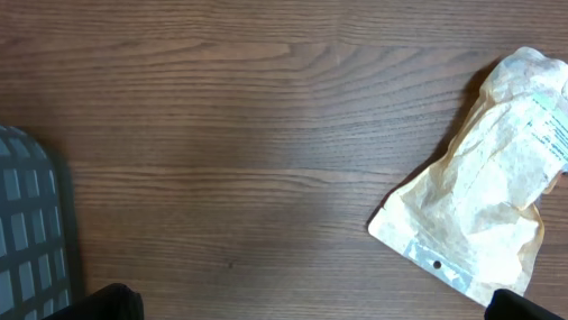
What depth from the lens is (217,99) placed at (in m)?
0.366

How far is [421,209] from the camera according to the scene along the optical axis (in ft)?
1.119

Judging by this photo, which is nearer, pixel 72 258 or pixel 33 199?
pixel 33 199

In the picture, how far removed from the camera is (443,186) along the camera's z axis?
0.329 meters

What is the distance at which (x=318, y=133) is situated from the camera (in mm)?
360

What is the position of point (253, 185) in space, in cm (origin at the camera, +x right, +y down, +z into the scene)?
(-3.0, 2.6, 36.3)

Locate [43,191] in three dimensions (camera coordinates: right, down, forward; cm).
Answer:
(-20.1, 2.7, 31.8)

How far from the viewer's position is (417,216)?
34.1 cm

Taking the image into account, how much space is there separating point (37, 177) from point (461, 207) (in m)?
0.366

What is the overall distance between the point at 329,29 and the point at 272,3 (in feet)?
0.201

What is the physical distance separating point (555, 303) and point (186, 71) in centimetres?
44.2

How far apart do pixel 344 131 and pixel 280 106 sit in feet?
0.223

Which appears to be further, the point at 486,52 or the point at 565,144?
the point at 486,52

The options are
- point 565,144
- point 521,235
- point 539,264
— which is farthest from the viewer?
point 539,264

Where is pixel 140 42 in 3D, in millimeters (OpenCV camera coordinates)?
(-138, -114, 370)

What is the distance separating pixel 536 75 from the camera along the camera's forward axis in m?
0.303

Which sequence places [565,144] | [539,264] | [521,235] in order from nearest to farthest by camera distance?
1. [565,144]
2. [521,235]
3. [539,264]

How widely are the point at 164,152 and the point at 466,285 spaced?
32.0 centimetres

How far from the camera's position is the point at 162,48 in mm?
368

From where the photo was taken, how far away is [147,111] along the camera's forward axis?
369 mm

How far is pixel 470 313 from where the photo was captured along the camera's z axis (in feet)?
1.153

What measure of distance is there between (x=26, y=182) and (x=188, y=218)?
0.133 metres

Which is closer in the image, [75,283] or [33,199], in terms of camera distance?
[33,199]
